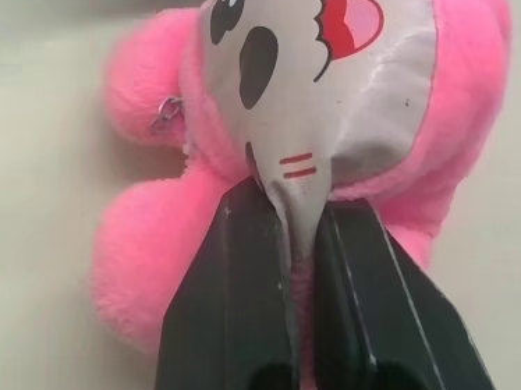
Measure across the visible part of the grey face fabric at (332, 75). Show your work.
Real size ≈ 3.7 cm
Edge pixels: (228, 129), (433, 24)
Apparent size = √((433 - 228)² + (129 - 24)²) = 230 px
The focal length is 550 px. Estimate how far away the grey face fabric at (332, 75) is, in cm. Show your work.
Distance from the camera = focal length × real size / apparent size = 550 × 3.7 / 230 = 8.8 cm
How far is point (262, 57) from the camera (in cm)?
9.4
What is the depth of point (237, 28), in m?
0.102
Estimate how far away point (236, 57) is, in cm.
10.0
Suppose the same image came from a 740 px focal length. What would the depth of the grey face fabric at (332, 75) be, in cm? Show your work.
Distance from the camera = focal length × real size / apparent size = 740 × 3.7 / 230 = 11.9 cm
